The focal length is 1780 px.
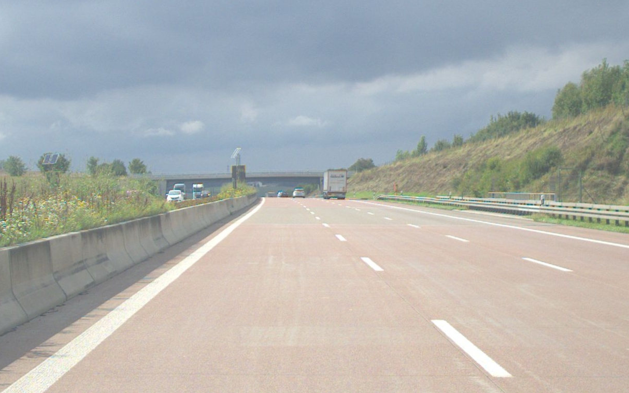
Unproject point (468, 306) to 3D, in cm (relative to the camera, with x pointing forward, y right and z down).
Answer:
(2266, 196, 140)

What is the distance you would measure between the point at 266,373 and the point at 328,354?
162cm

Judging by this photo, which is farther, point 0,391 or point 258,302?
point 258,302

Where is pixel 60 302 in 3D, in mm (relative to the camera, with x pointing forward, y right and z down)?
(21274, -3043, 1266)

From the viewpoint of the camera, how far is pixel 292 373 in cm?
1453

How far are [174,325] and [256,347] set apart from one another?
2522 mm

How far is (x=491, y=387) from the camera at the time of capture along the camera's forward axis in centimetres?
1374

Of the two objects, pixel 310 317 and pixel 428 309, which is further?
pixel 428 309

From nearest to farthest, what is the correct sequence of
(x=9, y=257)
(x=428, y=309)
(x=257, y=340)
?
(x=257, y=340)
(x=9, y=257)
(x=428, y=309)

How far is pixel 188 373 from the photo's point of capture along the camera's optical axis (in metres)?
14.4

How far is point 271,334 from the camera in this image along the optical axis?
18.2 metres

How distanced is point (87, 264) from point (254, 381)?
11695 millimetres

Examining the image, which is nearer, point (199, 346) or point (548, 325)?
point (199, 346)

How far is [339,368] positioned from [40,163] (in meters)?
19.5

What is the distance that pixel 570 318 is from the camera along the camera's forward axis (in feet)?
67.7

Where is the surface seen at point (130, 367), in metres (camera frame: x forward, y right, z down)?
(14.70, -1.52, 1.41)

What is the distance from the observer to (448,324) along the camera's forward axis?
64.1ft

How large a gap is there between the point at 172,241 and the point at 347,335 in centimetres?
2241

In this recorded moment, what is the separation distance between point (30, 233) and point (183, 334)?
340 centimetres

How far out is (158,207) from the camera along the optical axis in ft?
128

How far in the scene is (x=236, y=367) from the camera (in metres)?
14.9

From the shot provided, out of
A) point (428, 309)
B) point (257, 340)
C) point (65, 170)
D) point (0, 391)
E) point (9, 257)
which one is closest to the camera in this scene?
point (0, 391)

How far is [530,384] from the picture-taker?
13.8 metres
